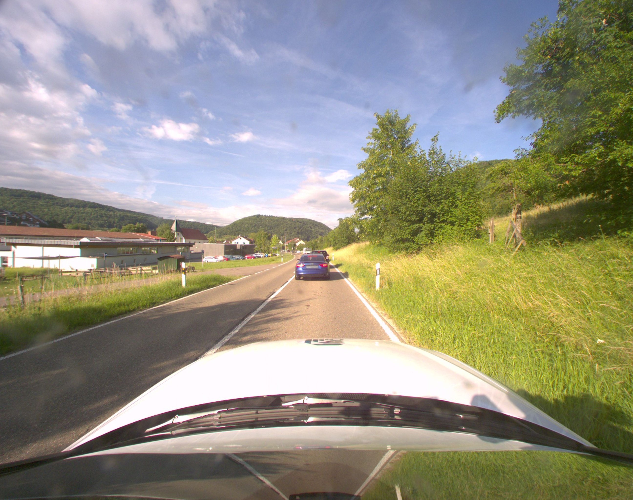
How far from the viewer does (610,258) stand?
4.77m

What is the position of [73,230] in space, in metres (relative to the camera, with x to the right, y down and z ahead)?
(-66.43, -4.92, 63.55)

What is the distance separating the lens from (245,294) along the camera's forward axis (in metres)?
8.38

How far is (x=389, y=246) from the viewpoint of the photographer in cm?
1973

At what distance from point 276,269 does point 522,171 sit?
55.4 feet

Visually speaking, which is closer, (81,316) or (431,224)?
(81,316)

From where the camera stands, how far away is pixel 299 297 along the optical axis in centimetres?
778

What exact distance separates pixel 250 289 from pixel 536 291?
334 inches

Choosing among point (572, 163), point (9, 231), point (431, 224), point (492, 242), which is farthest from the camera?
point (9, 231)

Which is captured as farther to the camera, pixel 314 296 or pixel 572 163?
pixel 314 296

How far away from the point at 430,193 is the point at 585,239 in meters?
9.19

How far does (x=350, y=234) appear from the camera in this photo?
56263mm

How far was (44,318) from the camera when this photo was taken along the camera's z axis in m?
4.78

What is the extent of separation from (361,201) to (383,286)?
16.8 meters

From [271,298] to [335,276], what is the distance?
7.14 m

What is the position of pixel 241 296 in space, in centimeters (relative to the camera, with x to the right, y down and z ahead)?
(-268, 158, 794)

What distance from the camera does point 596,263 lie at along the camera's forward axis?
16.7 feet

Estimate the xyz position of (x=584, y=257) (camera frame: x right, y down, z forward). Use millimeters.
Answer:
(5614, 198, 5048)

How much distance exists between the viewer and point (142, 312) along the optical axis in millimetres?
5982

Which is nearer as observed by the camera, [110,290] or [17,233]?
[110,290]

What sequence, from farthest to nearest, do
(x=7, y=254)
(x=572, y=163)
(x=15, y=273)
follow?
(x=7, y=254)
(x=15, y=273)
(x=572, y=163)

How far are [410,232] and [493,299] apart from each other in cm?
1185

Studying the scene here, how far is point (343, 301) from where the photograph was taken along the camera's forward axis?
718 cm
